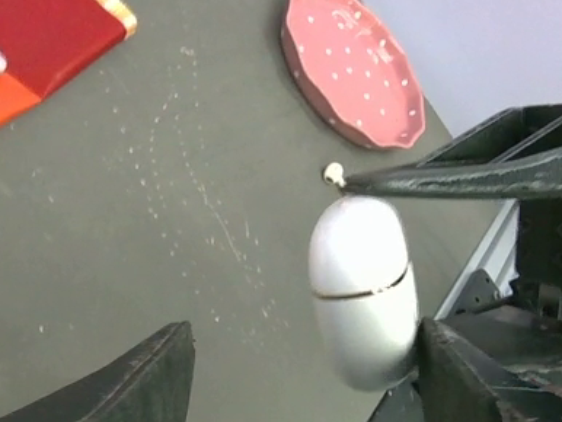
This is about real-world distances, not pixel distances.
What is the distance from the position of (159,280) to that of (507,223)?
0.502 metres

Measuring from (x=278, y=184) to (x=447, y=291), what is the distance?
21.8cm

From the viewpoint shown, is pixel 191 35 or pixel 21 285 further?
pixel 191 35

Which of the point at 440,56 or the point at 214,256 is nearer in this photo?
the point at 214,256

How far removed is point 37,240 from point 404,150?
1.348ft

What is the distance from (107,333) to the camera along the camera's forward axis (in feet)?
1.042

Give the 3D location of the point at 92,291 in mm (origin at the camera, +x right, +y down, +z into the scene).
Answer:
(-107, 46, 324)

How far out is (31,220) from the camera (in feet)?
1.048

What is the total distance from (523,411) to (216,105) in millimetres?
401

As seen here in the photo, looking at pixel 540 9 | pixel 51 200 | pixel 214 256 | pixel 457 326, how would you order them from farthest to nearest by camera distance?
pixel 540 9 > pixel 214 256 > pixel 51 200 > pixel 457 326

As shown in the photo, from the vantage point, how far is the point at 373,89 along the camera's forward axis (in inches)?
24.24

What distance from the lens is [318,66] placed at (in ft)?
1.854

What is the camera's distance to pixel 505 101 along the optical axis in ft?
2.387

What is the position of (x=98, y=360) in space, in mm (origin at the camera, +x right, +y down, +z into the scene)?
(-100, 82, 308)

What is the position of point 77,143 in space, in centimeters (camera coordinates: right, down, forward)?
(-12.6, -4.2, 36.2)

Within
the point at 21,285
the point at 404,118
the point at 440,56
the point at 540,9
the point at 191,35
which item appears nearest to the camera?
the point at 21,285

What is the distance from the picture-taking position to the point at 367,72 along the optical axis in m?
0.624

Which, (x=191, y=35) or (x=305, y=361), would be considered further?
(x=191, y=35)

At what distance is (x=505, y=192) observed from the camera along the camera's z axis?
140 mm

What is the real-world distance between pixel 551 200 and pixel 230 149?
295 millimetres

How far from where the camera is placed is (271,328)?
39.5cm

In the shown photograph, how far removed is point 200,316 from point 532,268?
22.4 centimetres

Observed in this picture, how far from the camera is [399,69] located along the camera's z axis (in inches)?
26.10
